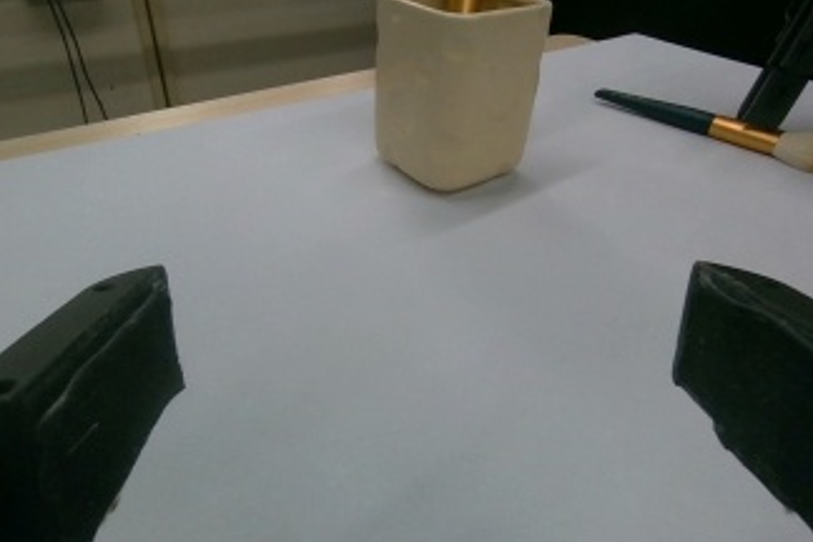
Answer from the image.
Give your best guess for how wide the cream cup is. Report lengths in centimeters.
9.7 cm
nearer the camera? the grasped brush or the cream cup
That's the cream cup.
